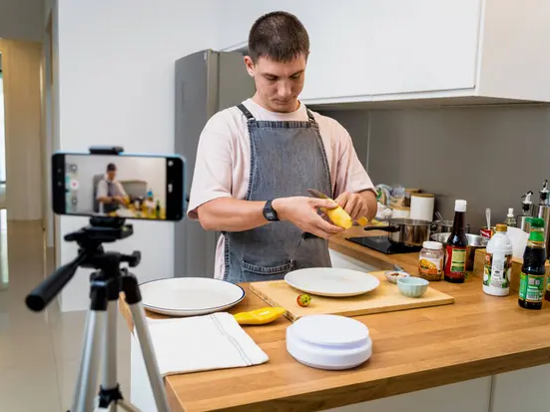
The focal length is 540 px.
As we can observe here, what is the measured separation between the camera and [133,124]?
3.62 metres

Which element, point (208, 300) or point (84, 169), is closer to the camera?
point (84, 169)

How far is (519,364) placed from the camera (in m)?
1.13

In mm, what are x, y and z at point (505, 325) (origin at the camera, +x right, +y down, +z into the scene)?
(544, 283, 1277)

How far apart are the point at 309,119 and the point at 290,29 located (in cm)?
32

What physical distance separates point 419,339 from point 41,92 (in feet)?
19.8

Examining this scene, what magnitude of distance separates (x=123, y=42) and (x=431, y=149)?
217 centimetres

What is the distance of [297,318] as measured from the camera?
48.9 inches

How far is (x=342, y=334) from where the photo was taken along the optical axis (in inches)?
41.2

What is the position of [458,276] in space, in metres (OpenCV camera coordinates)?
(0.55, 0.21, 1.61)

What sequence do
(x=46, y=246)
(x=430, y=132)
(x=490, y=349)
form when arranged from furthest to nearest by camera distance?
(x=46, y=246), (x=430, y=132), (x=490, y=349)

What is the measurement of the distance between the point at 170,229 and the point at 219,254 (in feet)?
7.12

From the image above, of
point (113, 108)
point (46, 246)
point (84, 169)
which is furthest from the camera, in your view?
point (46, 246)

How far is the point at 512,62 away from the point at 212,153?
102cm

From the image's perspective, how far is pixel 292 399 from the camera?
909 mm

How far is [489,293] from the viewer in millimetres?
1507

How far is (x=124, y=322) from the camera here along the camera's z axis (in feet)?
10.9

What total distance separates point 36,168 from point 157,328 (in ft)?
20.3

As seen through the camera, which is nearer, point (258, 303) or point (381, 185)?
point (258, 303)

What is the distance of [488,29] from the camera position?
5.51 ft

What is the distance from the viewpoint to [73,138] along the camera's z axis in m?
3.46

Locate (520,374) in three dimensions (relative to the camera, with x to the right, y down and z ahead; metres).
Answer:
(0.58, 0.40, 1.27)

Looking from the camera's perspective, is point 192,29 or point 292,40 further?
point 192,29
